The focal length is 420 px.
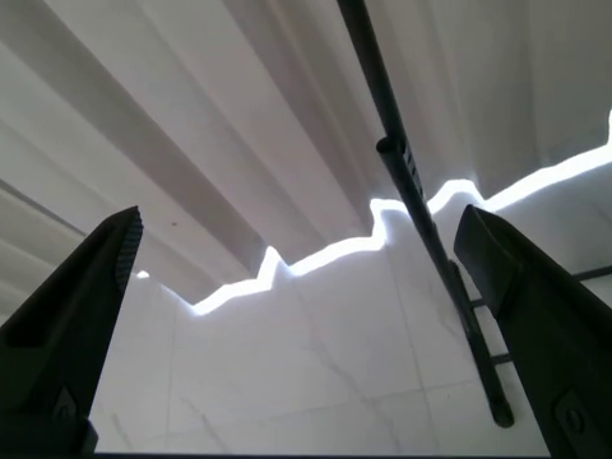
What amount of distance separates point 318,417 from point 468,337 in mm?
413

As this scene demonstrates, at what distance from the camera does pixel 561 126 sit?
107.1 cm

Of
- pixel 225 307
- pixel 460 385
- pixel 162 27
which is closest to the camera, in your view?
pixel 162 27

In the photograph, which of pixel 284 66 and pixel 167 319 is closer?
pixel 284 66

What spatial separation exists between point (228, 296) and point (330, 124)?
62.9 centimetres

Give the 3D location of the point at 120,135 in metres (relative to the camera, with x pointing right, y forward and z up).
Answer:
(-0.431, 0.930, 0.218)

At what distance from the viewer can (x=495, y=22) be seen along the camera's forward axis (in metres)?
0.849

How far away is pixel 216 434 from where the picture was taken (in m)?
1.131

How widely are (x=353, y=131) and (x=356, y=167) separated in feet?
0.409

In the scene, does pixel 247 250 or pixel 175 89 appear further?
pixel 247 250

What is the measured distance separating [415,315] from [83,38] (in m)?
0.967

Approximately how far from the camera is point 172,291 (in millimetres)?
1369

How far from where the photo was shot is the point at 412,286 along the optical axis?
1123mm

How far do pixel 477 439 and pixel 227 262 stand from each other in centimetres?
79.6

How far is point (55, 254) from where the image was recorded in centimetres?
128.4

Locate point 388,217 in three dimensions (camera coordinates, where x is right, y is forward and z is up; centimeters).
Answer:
(23.1, 123.3, 3.5)

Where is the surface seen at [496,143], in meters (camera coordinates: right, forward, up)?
(0.474, 1.097, 0.216)

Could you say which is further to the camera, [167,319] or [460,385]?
[167,319]

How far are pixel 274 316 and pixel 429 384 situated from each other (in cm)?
45.0

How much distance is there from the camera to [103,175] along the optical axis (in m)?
1.002

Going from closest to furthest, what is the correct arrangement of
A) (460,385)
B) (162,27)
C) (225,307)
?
1. (162,27)
2. (460,385)
3. (225,307)

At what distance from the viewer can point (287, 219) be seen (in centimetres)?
125.2

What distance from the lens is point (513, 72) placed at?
94.6 cm
